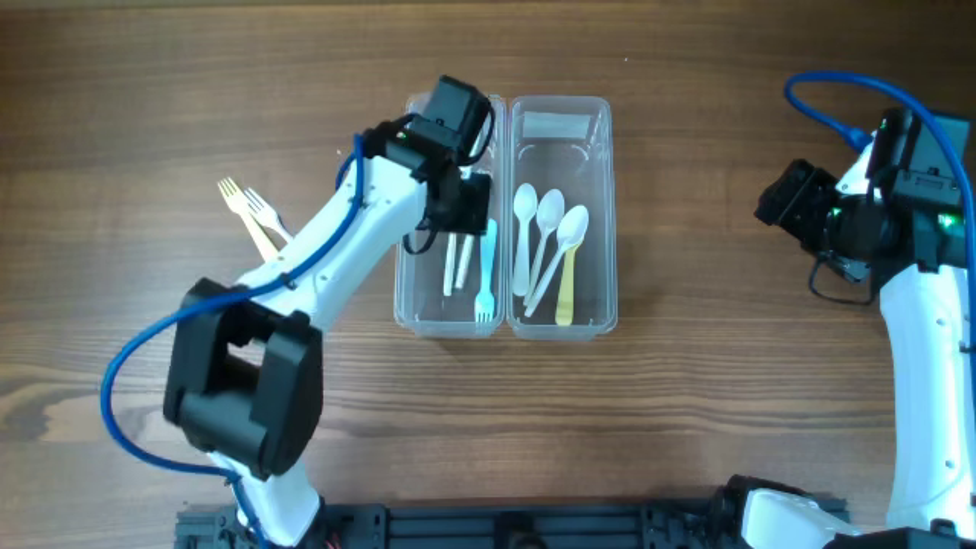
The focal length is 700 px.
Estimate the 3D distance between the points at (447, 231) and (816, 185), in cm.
37.3
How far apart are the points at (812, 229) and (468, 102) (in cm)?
34.3
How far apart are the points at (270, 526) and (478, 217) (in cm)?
36.8
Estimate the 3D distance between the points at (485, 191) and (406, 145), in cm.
18.8
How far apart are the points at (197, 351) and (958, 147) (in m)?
0.57
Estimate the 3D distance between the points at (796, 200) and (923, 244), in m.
0.19
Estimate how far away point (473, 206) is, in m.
0.76
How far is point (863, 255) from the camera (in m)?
0.58
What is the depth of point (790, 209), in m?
0.66
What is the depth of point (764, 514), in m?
0.65
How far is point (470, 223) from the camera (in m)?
0.76
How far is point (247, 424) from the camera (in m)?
0.46
